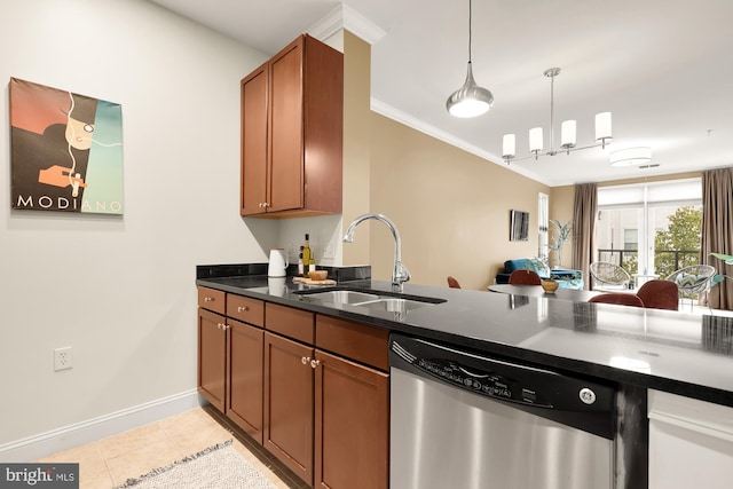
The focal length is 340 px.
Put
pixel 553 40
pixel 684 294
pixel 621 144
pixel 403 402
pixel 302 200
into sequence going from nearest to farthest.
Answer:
1. pixel 403 402
2. pixel 302 200
3. pixel 553 40
4. pixel 621 144
5. pixel 684 294

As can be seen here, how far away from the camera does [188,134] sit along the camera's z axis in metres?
2.38

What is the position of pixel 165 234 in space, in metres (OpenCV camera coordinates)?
(-1.33, -0.07, 2.27)

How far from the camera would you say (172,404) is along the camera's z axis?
229 cm

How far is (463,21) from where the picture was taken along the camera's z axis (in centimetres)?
240

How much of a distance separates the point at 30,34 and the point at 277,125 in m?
1.31

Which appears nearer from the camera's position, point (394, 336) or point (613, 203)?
point (394, 336)

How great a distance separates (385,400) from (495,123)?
4.16 meters

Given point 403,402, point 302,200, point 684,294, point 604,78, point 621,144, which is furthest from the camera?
point 684,294

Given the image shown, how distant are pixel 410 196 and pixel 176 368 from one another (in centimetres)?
303

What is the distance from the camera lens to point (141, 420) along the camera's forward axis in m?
2.16

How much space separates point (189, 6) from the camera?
7.39 ft

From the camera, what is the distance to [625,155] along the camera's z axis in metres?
4.66

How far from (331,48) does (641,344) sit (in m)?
2.28

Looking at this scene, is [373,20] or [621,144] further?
[621,144]

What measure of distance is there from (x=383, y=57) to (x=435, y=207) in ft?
7.34

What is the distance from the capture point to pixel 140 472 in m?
1.73

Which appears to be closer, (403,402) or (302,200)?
(403,402)

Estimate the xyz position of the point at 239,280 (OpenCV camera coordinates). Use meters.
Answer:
(-0.89, 0.25, 2.42)

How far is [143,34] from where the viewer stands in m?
2.18

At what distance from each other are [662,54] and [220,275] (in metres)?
3.94

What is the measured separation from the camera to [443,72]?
3.12 meters

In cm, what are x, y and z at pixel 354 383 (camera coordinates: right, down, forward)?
(-5, 52, 129)
